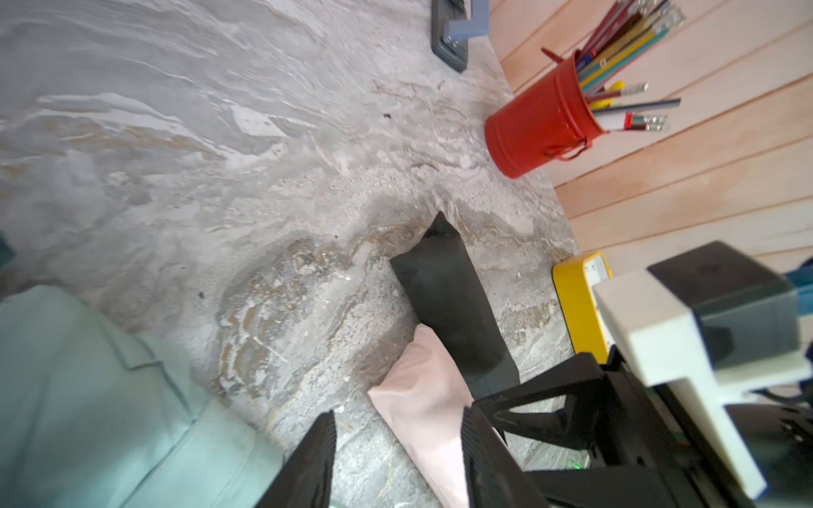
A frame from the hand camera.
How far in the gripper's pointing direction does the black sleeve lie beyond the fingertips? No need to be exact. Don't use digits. One hundred thirty millimetres
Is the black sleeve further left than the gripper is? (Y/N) N
